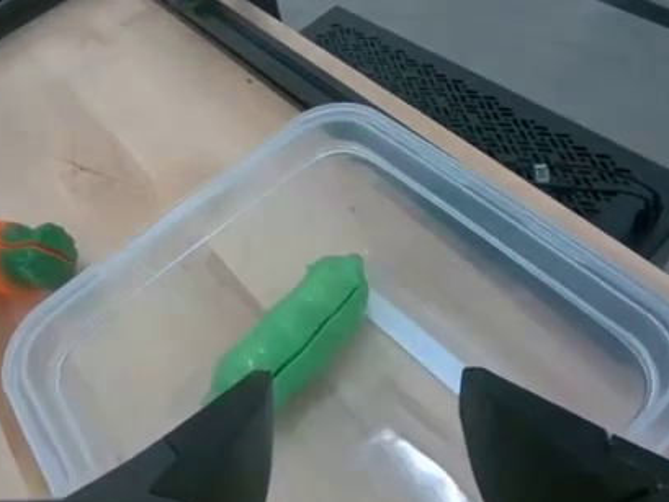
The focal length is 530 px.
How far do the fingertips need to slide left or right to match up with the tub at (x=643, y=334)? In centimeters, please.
Right: 8.5 cm
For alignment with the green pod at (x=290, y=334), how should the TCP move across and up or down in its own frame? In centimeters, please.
Left: 2.2 cm, down: 3.3 cm
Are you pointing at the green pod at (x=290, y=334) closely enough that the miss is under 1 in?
No
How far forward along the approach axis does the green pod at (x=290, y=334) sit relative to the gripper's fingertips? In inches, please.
3.9 in
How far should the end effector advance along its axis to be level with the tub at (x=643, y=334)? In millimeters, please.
46 mm
